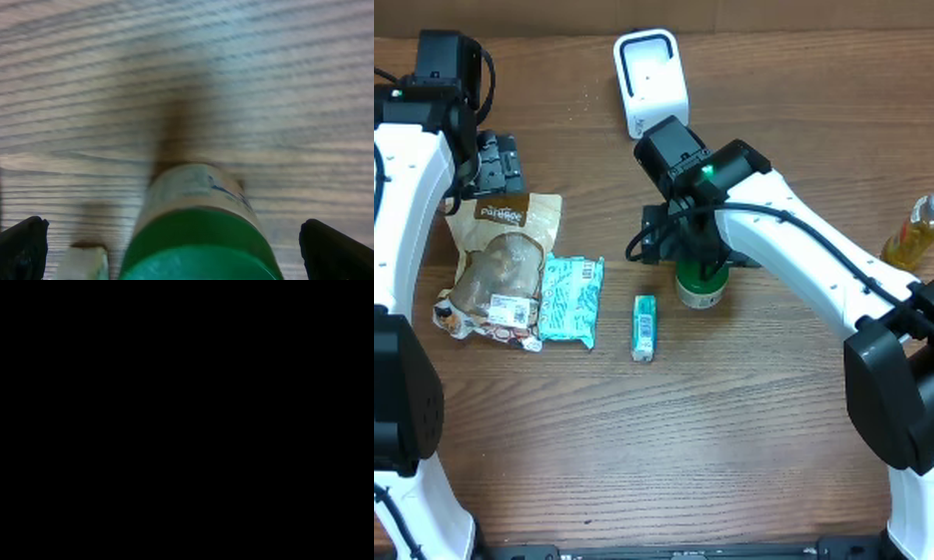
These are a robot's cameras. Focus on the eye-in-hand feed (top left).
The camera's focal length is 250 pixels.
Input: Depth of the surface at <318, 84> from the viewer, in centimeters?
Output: Around 15.2 centimeters.
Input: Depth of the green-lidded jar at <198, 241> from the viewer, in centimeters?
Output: Around 8.3 centimeters.
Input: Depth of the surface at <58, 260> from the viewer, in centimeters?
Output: Around 18.0 centimeters.
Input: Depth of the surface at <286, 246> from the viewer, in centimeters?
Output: Around 17.7 centimeters.
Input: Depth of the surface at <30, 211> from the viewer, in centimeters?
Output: Around 17.0 centimeters.
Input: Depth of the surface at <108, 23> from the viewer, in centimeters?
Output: Around 14.3 centimeters.
